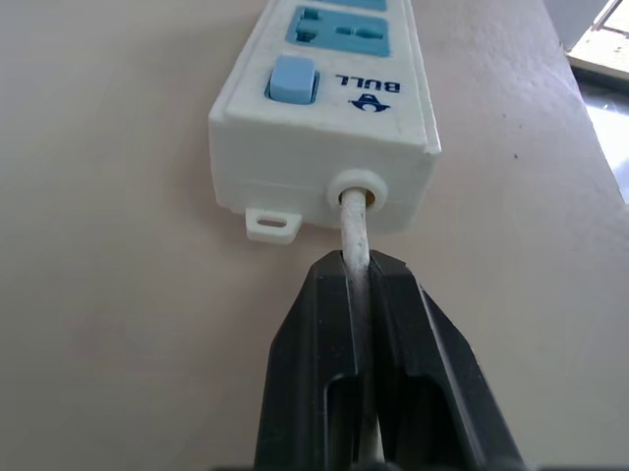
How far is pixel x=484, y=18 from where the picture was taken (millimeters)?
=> About 272 millimeters.
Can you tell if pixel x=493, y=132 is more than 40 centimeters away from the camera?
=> No.
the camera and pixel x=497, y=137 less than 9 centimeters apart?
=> No.
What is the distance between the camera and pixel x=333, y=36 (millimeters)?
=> About 136 millimeters.
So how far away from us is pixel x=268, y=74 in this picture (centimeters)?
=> About 11.5 centimeters.
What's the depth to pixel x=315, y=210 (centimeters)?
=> About 11.5 centimeters.
